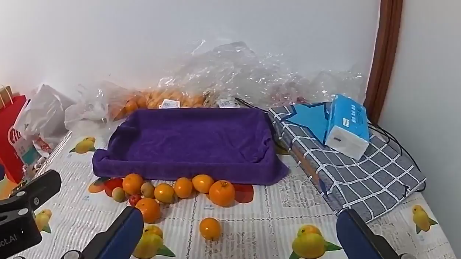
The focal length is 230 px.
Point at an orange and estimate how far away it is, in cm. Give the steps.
Location: (222, 193)
Endpoints: (208, 193), (235, 193)
Size in the image = 235 - 208 = 27 px
True size: about 4.3 cm
Depth = focal length * true size / size in the image = 230 * 4.3 / 27 = 36.6 cm
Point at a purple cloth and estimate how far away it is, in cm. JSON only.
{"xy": [166, 144], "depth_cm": 49.1}
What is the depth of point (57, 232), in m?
0.284
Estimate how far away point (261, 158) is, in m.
0.448
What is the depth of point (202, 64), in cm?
62.4
